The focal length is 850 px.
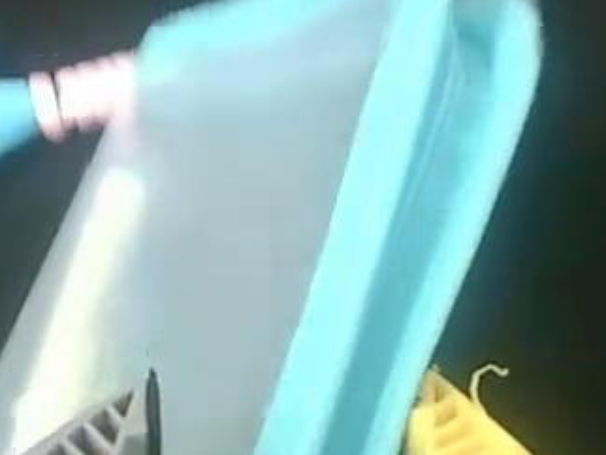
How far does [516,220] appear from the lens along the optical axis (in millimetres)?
234

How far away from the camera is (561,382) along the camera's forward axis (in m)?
0.223

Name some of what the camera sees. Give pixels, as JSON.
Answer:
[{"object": "light-blue pouch", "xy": [290, 222]}]

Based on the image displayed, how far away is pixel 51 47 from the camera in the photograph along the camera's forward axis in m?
0.256

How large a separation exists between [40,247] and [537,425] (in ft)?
0.474

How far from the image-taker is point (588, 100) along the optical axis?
24.2 cm

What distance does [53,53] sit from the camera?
0.840 feet

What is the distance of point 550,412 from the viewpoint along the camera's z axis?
221 millimetres

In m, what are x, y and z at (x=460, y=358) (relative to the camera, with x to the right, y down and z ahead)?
(0.041, 0.034, 0.225)

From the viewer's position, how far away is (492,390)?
8.79 inches

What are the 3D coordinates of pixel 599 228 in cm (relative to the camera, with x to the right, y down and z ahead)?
(7.8, 0.1, 23.2)

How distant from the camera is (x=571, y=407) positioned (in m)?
0.221
